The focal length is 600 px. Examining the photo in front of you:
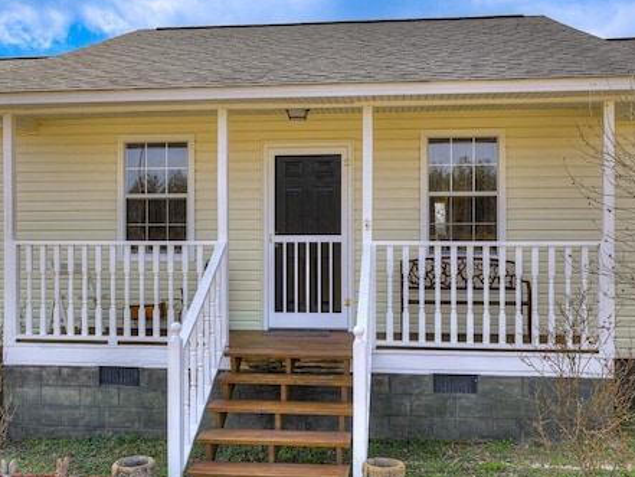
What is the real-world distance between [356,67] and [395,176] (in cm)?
148

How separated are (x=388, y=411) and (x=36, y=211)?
4.90 metres

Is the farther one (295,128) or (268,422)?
(295,128)

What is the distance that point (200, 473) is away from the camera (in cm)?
436

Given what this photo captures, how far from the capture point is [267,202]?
6.95 meters

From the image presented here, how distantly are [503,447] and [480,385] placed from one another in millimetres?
568

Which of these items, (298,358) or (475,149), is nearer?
(298,358)

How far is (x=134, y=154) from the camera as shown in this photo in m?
7.23

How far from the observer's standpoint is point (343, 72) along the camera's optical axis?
5.66m

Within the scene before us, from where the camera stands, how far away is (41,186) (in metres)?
7.33

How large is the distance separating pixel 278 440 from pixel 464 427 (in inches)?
75.0

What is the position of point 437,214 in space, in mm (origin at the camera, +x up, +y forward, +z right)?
(282, 6856, 1375)

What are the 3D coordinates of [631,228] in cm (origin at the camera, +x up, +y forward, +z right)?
(11, 655, 346)

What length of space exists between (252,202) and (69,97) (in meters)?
2.28

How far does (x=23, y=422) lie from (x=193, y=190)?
3.02 m

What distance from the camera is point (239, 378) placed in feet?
16.9

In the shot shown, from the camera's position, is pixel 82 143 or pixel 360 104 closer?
pixel 360 104

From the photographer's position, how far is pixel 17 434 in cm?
583

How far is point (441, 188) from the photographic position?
6.83m

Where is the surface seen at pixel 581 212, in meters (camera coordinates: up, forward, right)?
(0.29, 6.66, 2.95)

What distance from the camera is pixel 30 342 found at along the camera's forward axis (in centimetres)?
592
